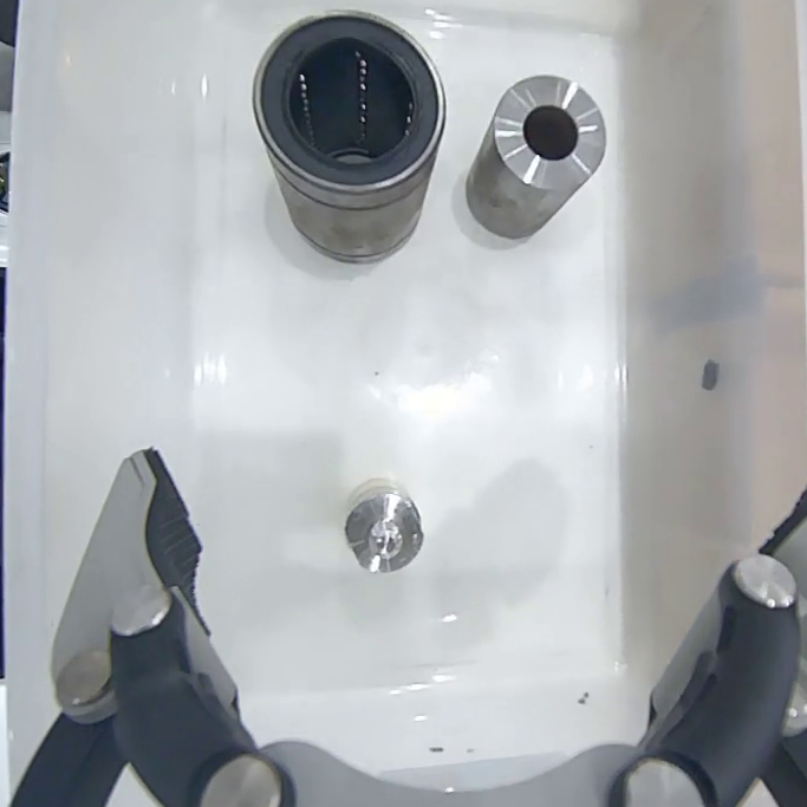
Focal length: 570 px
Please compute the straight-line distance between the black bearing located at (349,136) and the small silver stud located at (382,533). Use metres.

I get 0.130 m.

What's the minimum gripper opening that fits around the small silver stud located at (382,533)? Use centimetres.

I'd put it at 2.3 cm.

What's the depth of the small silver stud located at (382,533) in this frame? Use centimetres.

It's about 17.0 cm away.

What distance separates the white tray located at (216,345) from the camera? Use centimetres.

About 20.9 cm.

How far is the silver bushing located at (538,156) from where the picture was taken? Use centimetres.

I'd estimate 19.0 cm.

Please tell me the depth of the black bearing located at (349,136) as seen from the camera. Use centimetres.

18.7 cm from the camera.

